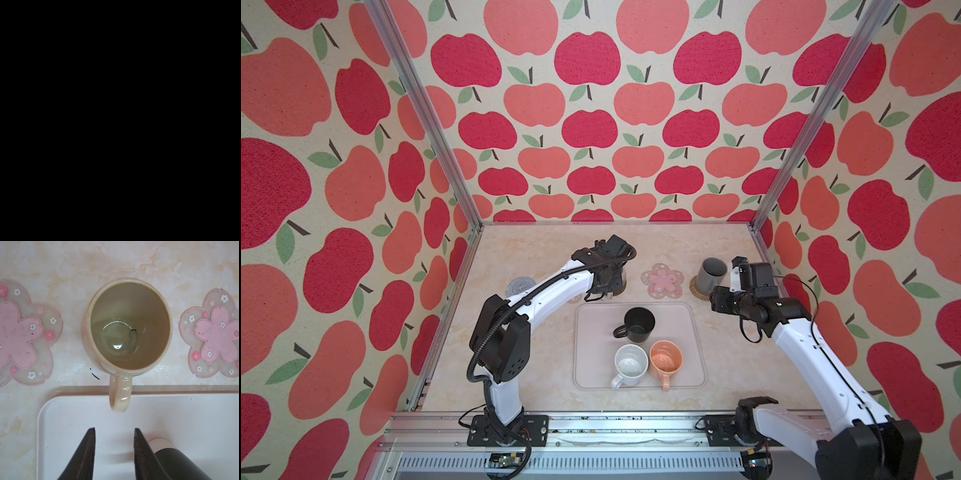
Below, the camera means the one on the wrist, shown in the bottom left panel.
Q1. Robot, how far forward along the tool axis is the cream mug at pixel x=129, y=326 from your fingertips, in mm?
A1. 154

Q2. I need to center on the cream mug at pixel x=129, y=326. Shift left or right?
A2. right

